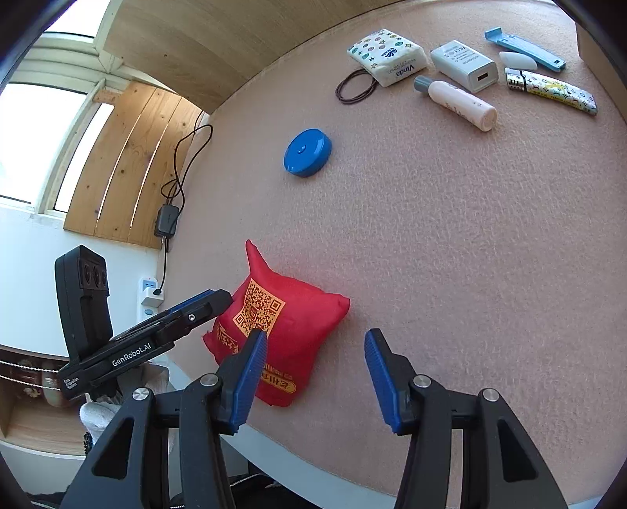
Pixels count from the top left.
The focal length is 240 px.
Compute the depth of the round blue tape measure located at (308, 153) in camera coordinates.
19.7 cm
Which has the larger distance to the camera, the pale bottle located at (456, 102) or the point at (142, 260)?
the point at (142, 260)
How far apart are the point at (111, 330) and the point at (255, 187) in real space, point to point?
22.2 cm
Hey, which is nearer the camera, the point at (230, 257) or the red cloth pouch located at (290, 325)?
the red cloth pouch located at (290, 325)
Check whether the point at (276, 98) lies at a greater depth than the point at (477, 138). Reply YES or NO.
YES
the depth at the point at (255, 187)?
26.5 cm
Report the depth value at the point at (235, 328).
17.7 cm
For the log: distance between the pale bottle located at (456, 102) and the red cloth pouch located at (290, 325)?
18.9 cm
